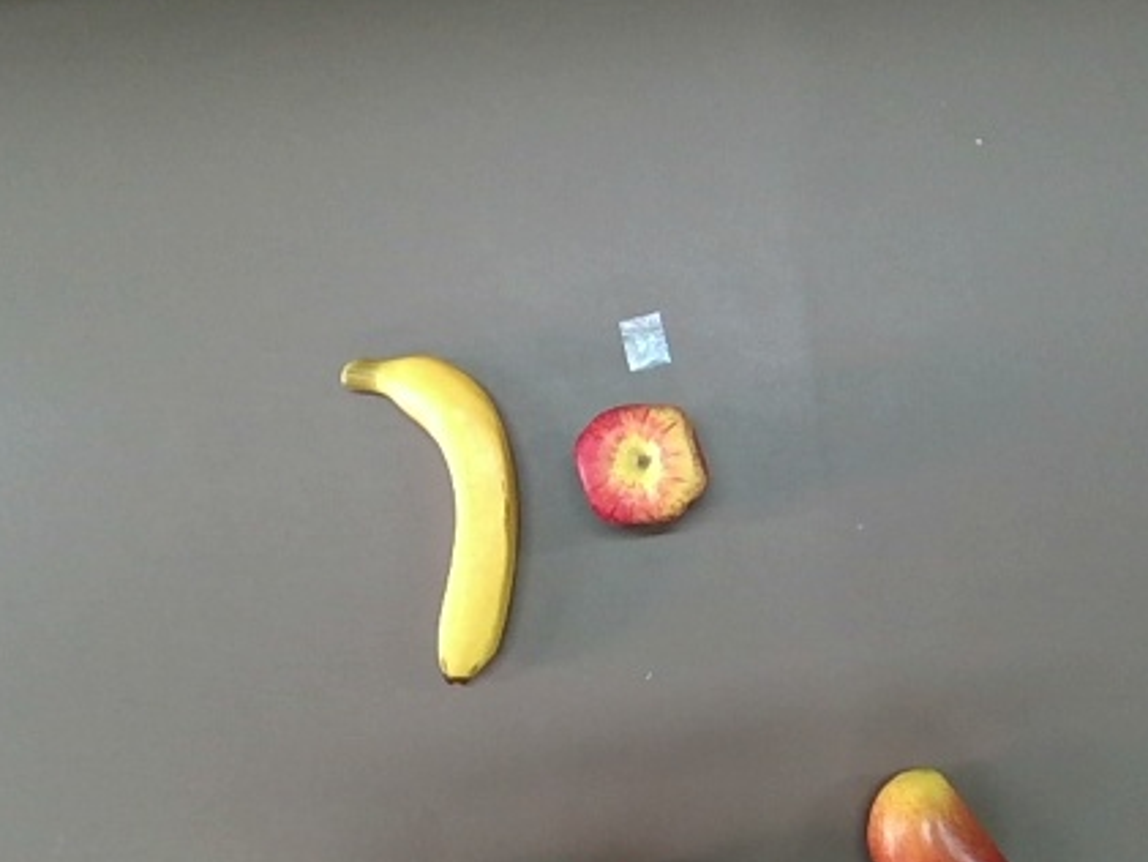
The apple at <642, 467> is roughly 0.07 m across.
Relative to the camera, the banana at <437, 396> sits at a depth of 0.58 m.
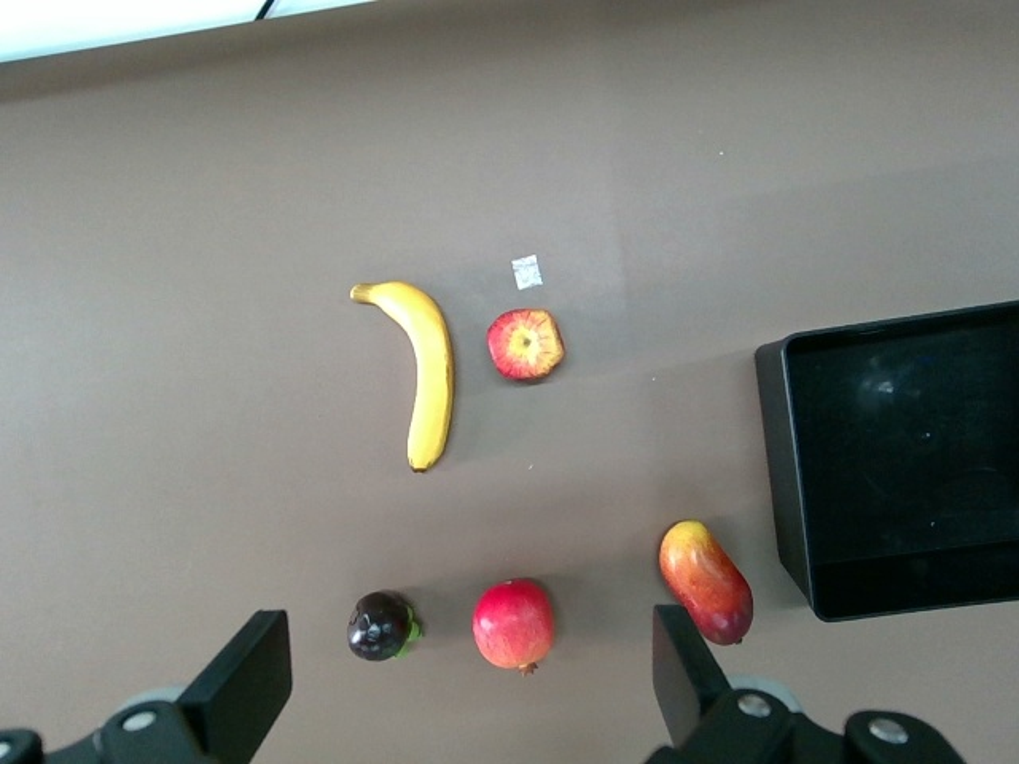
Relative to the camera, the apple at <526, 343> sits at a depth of 0.54 m.
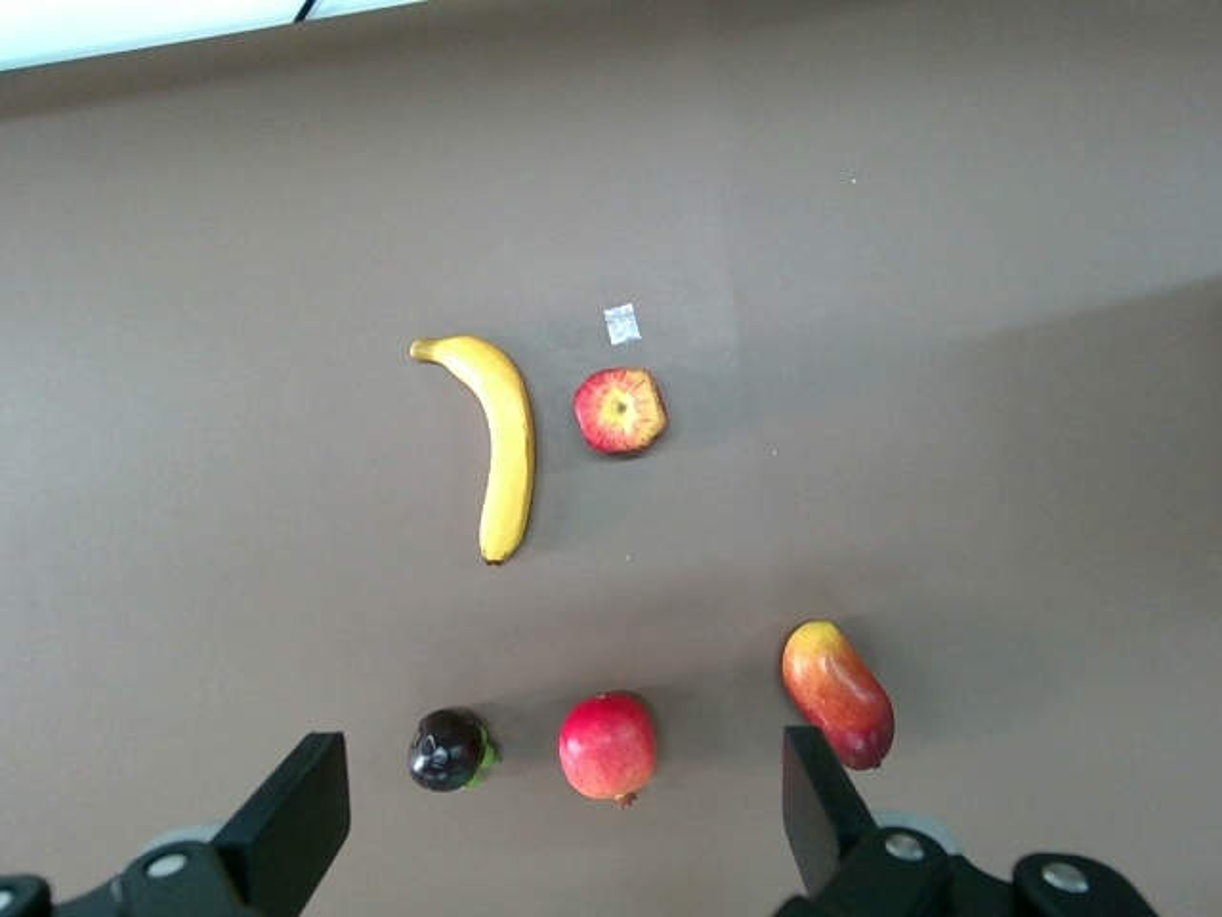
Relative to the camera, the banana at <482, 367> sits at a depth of 0.58 m.
